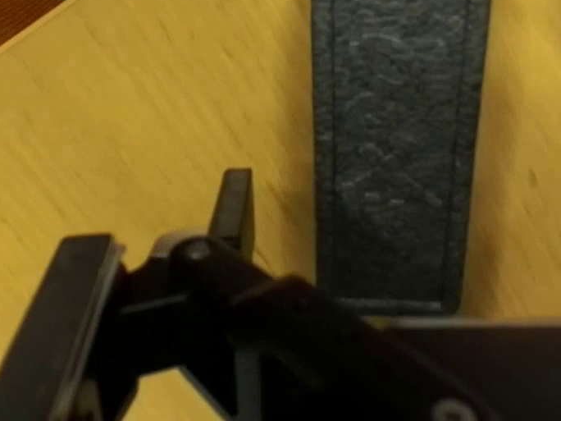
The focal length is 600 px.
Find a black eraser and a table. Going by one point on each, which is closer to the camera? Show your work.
Black eraser: pixel (399, 126), depth ≈ 19.1 cm
Table: pixel (171, 76), depth ≈ 21.4 cm
Comparison: 19.1 < 21.4
Closer to the camera: black eraser
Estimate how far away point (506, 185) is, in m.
0.216
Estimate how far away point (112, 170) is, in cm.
23.1
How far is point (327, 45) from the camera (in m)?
0.184
